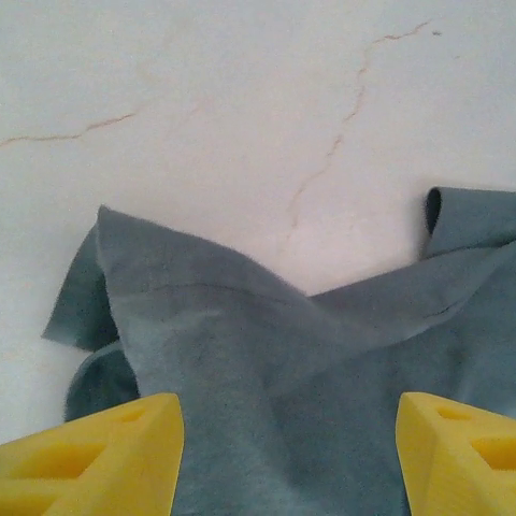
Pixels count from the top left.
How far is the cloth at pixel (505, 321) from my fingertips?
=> 222 millimetres
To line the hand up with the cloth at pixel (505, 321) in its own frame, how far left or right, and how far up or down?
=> 138 millimetres right; 80 millimetres down
